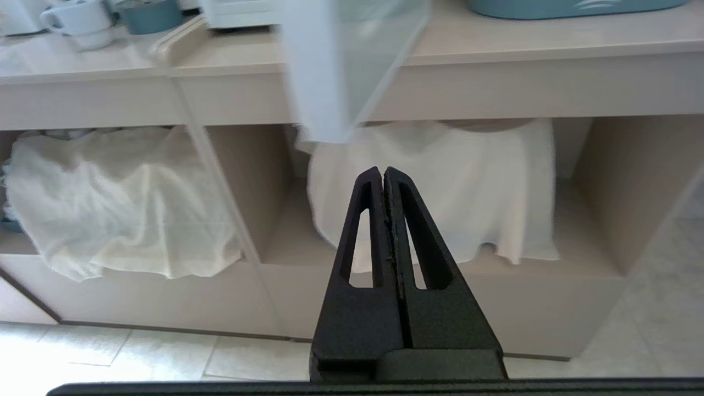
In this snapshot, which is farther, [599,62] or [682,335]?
[682,335]

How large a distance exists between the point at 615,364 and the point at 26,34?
171.5 cm

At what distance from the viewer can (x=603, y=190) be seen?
32.92 inches

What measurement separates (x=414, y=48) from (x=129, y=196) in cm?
77.8

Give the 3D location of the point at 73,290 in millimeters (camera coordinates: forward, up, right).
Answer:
(1067, -279, -846)

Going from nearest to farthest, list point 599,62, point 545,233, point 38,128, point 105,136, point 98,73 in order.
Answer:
point 599,62, point 98,73, point 38,128, point 545,233, point 105,136

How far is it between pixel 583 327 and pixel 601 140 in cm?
46.3

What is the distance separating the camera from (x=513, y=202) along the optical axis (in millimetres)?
732

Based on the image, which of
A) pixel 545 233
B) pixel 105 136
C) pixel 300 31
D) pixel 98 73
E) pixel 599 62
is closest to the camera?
pixel 300 31

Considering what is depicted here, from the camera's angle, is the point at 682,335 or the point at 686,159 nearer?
the point at 686,159

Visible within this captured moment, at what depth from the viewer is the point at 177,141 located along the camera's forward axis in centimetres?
92.5

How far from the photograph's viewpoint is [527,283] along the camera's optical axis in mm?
799

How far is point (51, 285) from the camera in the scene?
1.064m

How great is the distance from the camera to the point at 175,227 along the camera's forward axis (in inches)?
34.85

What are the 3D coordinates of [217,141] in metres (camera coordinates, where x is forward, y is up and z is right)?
(0.669, 0.106, -0.256)

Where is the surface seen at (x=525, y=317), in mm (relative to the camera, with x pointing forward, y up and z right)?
(883, -299, 428)

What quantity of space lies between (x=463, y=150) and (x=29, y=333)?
1.580 metres

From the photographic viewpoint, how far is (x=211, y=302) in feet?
3.337

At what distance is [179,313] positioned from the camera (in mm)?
1087

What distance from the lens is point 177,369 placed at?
110.5 cm

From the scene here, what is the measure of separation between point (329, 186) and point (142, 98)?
380mm

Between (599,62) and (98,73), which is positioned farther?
(98,73)

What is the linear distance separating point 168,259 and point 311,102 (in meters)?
0.783
